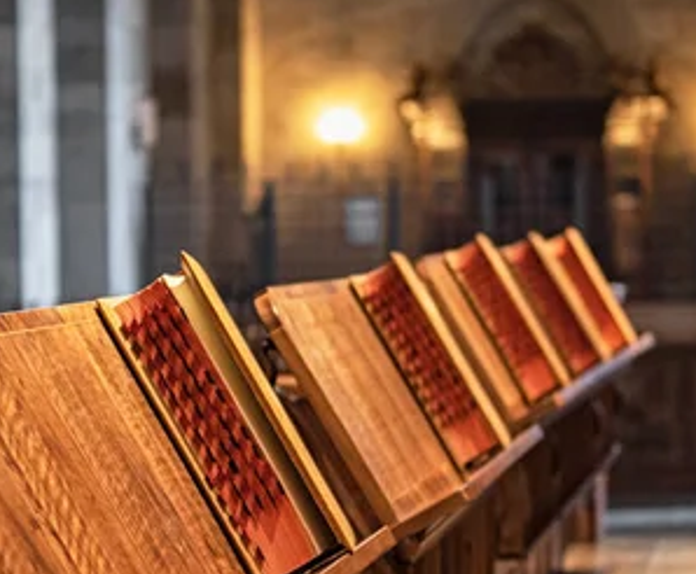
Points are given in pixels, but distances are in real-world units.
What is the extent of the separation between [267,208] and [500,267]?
16892mm

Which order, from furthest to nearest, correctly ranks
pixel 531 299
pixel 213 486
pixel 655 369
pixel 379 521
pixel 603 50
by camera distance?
pixel 603 50 > pixel 655 369 > pixel 531 299 > pixel 379 521 > pixel 213 486

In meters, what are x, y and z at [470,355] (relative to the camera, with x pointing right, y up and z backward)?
(0.35, -0.20, -7.92)

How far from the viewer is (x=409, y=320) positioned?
7006mm

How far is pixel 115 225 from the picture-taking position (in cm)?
2303

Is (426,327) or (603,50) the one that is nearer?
(426,327)

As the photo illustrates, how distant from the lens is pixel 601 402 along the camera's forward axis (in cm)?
1278

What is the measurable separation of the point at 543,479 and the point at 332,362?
4.42 meters

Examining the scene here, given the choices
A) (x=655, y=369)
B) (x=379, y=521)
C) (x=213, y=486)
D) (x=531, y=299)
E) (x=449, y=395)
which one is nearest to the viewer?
(x=213, y=486)

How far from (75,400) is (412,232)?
22939 mm

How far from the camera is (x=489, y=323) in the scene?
894 cm

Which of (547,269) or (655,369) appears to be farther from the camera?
(655,369)

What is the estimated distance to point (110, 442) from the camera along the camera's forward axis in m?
3.88

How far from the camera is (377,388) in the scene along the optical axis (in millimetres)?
6234

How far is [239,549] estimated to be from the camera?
4228 millimetres

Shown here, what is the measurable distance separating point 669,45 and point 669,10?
0.33 meters

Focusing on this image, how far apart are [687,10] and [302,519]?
71.9ft

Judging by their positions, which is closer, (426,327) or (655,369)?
(426,327)

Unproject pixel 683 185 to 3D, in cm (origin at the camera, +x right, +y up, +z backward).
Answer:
(319, 97, -2629)

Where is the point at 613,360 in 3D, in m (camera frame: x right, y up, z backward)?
(1.18, -0.33, -12.25)

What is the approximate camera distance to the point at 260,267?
87.5 feet

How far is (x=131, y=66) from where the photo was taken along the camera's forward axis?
23.8 meters

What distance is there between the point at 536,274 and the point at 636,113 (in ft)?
48.8
